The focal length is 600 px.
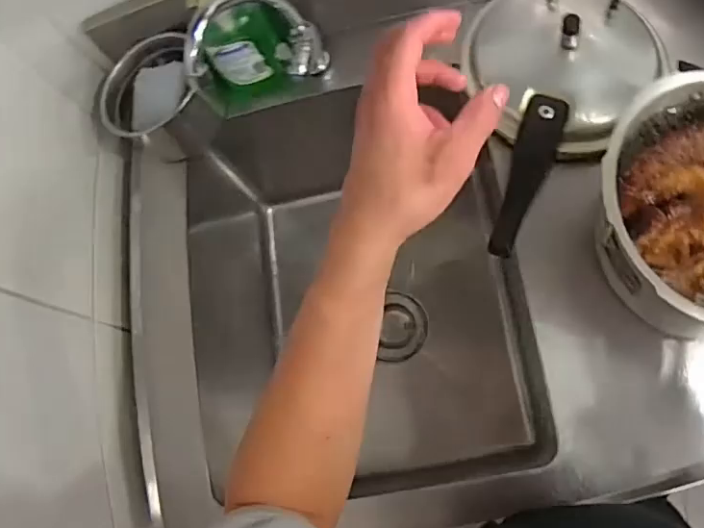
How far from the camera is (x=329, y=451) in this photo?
37.8cm

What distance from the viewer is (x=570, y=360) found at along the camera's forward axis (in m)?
0.60

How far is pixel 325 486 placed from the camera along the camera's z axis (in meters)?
0.38

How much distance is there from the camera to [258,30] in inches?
27.23

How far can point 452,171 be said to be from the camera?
0.32 m

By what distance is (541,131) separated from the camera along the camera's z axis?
64.6 centimetres

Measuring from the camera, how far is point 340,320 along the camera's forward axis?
1.147ft

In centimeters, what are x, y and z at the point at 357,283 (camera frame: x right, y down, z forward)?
(0.3, 1.1, 34.2)

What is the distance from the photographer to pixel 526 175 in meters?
0.65

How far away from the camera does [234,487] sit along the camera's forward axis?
386 millimetres
